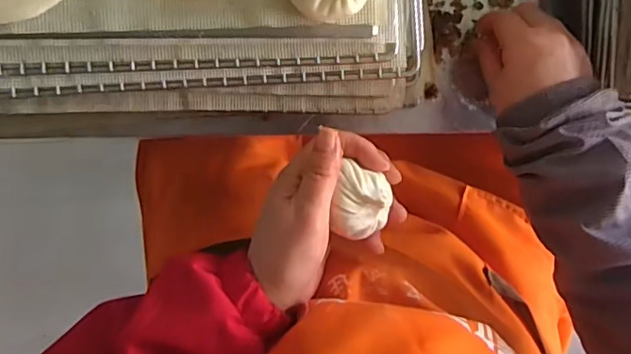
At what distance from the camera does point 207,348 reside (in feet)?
1.070

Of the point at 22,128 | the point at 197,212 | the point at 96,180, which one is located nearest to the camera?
the point at 22,128

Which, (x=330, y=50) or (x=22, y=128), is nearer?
(x=330, y=50)

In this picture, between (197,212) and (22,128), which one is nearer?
(22,128)

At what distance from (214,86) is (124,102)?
0.226 ft

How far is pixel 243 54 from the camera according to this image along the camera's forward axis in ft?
1.224

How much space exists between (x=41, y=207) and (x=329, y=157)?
1.096 meters

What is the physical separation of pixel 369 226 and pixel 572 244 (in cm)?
14.7

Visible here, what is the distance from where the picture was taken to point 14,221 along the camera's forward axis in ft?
4.014

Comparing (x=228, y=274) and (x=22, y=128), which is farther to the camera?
(x=22, y=128)

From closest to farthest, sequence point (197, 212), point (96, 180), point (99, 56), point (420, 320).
point (420, 320) < point (99, 56) < point (197, 212) < point (96, 180)

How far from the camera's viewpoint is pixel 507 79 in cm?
40.6

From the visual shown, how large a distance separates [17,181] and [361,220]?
1.071 metres

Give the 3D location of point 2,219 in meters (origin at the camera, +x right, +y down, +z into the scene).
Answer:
(-0.665, 0.088, 1.206)

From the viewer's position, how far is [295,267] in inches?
13.57

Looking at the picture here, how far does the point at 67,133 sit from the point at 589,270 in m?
0.425

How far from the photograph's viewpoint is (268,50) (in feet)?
1.224

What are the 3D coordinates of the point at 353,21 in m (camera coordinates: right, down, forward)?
(0.026, -0.107, 0.362)

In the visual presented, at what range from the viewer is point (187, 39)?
0.362 meters

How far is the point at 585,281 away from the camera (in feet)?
1.240

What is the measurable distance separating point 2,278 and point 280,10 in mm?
1144

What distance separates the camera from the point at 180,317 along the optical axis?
1.096 ft

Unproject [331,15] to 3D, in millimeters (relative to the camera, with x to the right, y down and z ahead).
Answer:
(10, -101, 331)
